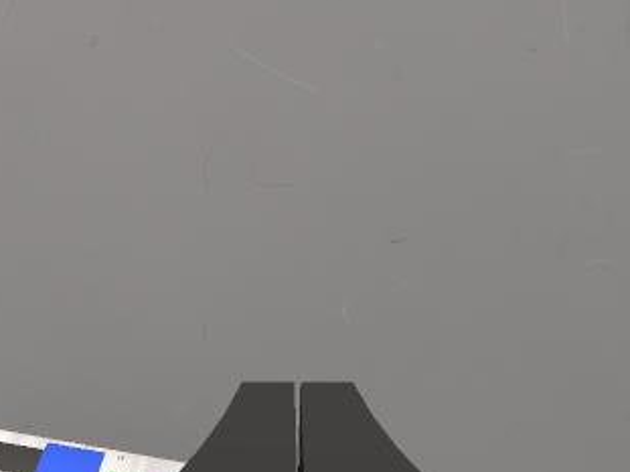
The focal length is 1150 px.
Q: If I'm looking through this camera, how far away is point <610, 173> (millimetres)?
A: 210 millimeters.
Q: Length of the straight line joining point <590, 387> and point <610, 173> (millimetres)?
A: 39 millimeters.
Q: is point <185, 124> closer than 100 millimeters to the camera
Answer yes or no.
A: No.
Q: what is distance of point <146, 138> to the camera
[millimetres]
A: 203 millimeters.
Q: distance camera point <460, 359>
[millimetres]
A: 199 millimeters.
